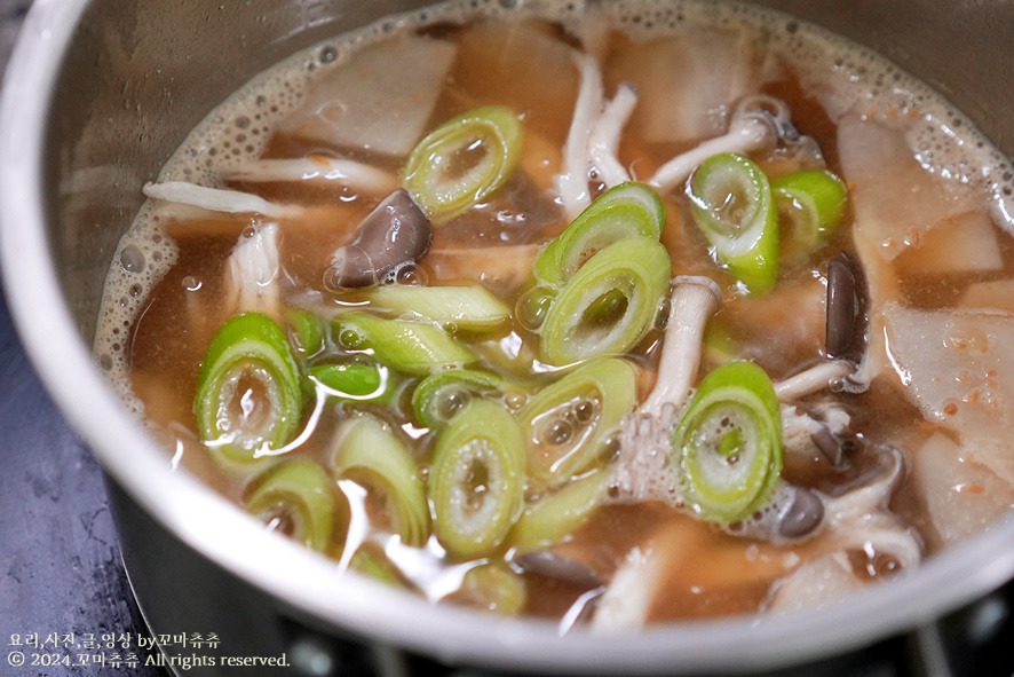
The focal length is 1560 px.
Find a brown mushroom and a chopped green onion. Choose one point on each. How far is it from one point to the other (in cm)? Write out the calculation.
Brown mushroom: at (382, 244), depth ~ 29.3 cm
Chopped green onion: at (729, 443), depth ~ 26.6 cm
Gap across the image ~ 7.1 cm
Depth gap = 29.3 - 26.6 = 2.7 cm
Total distance = sqrt(gap across the image**2 + depth gap**2) = sqrt(7.1**2 + 2.7**2) = 7.6 cm
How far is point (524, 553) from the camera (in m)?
0.257
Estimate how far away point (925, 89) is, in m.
0.334
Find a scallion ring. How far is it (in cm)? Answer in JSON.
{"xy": [476, 480], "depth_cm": 26.4}
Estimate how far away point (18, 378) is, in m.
0.308
